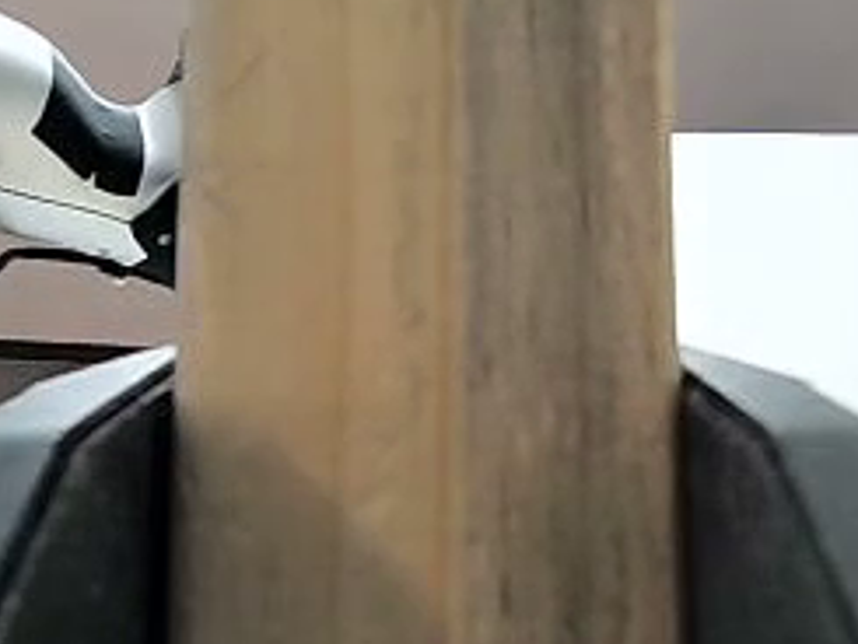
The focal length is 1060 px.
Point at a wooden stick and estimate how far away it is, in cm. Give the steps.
Pixel: (425, 558)
Endpoints: (191, 155), (667, 168)
Size in the image = sqrt((667 - 191)**2 + (168 - 155)**2) = 476 px
Real size ~ 4.1 cm
Depth = focal length * real size / size in the image = 1060 * 4.1 / 476 = 9.1 cm
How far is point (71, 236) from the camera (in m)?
0.437
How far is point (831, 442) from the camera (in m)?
0.073
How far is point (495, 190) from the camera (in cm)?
8.9
